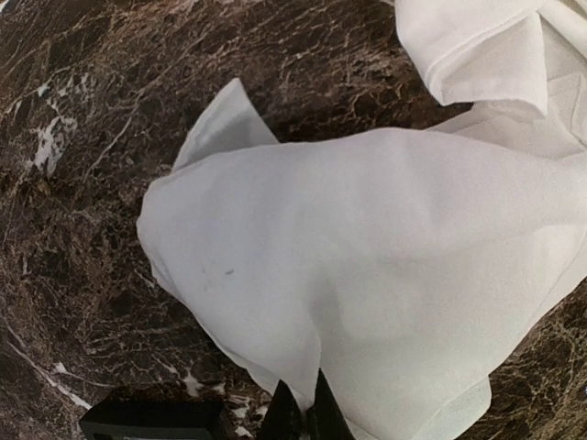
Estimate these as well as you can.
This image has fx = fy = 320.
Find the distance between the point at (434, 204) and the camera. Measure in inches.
3.1 inches

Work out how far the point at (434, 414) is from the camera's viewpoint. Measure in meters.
0.094 meters

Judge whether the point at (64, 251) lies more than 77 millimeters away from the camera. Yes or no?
Yes

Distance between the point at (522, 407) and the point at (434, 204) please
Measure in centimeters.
11.8 centimeters

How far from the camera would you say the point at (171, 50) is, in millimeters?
114 millimeters

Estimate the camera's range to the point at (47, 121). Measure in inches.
4.7 inches

